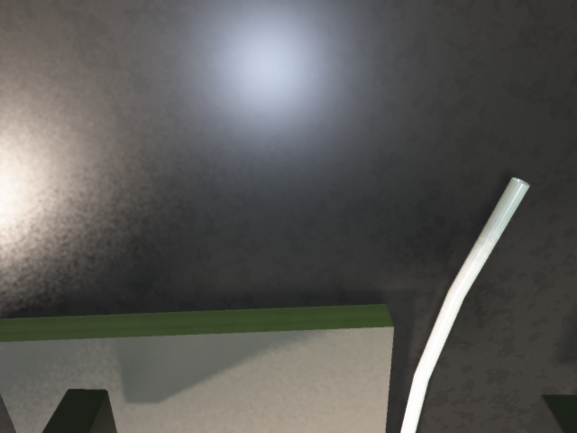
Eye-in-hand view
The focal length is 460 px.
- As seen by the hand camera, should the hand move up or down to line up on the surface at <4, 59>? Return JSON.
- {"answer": "up"}
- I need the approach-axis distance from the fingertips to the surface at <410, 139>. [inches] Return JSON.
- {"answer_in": 1}
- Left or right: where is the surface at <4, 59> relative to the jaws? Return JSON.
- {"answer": "left"}
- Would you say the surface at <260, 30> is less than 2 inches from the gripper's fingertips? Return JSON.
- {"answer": false}
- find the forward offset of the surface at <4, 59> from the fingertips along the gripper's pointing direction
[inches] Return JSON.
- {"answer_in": 1}
